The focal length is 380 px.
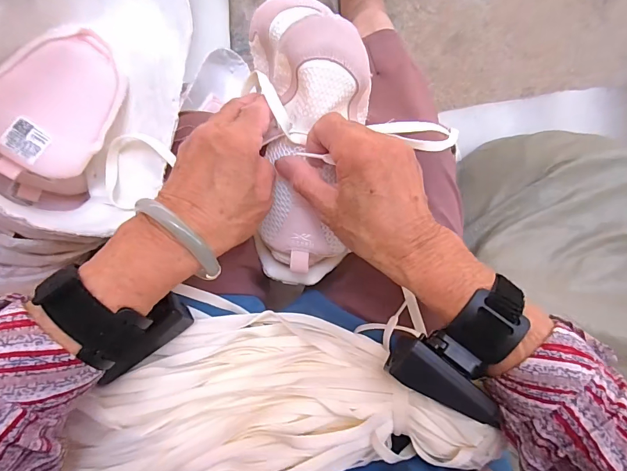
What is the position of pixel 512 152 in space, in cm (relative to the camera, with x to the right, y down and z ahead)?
(30.2, -12.5, 57.3)

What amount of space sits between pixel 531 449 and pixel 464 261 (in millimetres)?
122

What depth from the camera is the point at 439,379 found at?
0.243 meters

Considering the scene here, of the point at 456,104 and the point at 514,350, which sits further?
the point at 456,104

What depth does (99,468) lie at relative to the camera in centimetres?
25.0

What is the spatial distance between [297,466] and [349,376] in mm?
65

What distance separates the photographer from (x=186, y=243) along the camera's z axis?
0.225 meters

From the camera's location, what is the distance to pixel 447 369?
0.794ft

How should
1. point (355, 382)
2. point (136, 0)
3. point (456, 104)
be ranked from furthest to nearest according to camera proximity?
point (456, 104) > point (136, 0) > point (355, 382)

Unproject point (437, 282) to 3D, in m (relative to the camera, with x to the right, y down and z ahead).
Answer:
(0.077, 0.029, 0.233)

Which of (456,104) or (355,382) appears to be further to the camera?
(456,104)

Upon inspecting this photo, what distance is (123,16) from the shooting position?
294 mm

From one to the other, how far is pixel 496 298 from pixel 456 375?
0.057 m

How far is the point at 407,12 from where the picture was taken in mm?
683

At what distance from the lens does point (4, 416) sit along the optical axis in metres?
0.179

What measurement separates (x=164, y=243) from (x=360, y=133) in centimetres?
13.5

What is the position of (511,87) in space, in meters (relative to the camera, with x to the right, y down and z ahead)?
(0.376, -0.279, 0.719)

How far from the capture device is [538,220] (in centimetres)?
52.4

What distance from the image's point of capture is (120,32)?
0.292 metres

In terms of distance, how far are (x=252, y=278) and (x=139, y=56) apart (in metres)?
0.199

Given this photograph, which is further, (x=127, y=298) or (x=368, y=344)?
(x=368, y=344)

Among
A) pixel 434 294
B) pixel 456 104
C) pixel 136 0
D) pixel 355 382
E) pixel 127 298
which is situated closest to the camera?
pixel 127 298

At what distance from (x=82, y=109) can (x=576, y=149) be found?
591 mm
